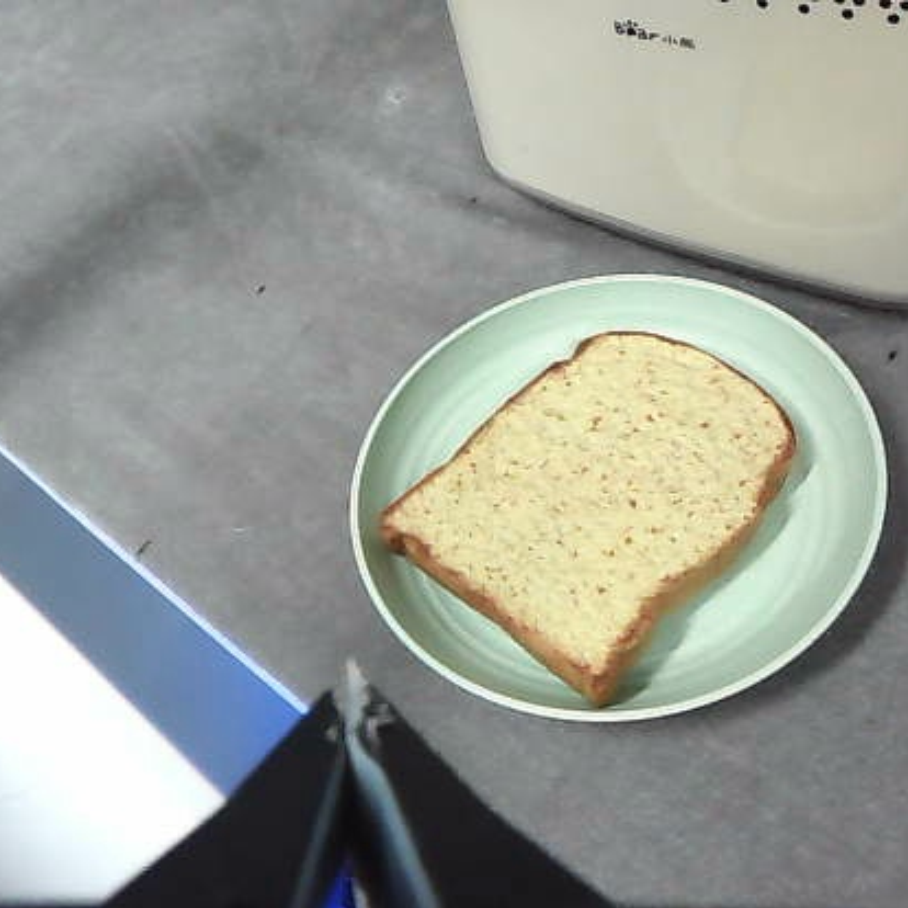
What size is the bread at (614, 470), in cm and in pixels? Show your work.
Physical size ≈ 13.8 cm
Edges: (489, 615), (712, 358)
Size in the image = √((712 - 489)² + (615 - 358)²) = 340 px
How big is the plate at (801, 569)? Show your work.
Physical size ≈ 19.2 cm
Edges: (352, 497), (884, 497)
Size in the image = 884 - 352 = 532 px
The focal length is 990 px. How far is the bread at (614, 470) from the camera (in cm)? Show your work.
Depth = focal length × physical size / size in the image = 990 × 13.8 / 340 = 40.2 cm
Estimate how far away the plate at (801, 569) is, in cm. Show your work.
Depth = focal length × physical size / size in the image = 990 × 19.2 / 532 = 35.7 cm
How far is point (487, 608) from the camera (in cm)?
36.9
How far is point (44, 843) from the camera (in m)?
0.40
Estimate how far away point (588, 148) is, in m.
0.41
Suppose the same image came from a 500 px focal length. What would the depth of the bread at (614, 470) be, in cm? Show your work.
Depth = focal length × physical size / size in the image = 500 × 13.8 / 340 = 20.3 cm
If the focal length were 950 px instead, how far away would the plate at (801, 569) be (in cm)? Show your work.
Depth = focal length × physical size / size in the image = 950 × 19.2 / 532 = 34.3 cm
